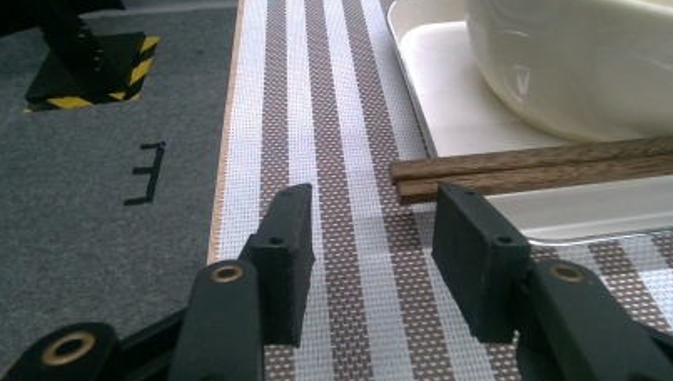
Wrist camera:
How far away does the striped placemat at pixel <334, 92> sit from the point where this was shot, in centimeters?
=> Roughly 17 centimeters
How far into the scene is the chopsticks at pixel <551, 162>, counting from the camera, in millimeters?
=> Roughly 103 millimeters
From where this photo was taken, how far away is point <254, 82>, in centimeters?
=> Roughly 18 centimeters
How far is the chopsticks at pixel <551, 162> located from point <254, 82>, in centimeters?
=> Roughly 13 centimeters
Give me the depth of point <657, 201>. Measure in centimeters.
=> Roughly 13 centimeters
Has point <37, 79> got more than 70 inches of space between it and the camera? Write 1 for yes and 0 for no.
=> 0
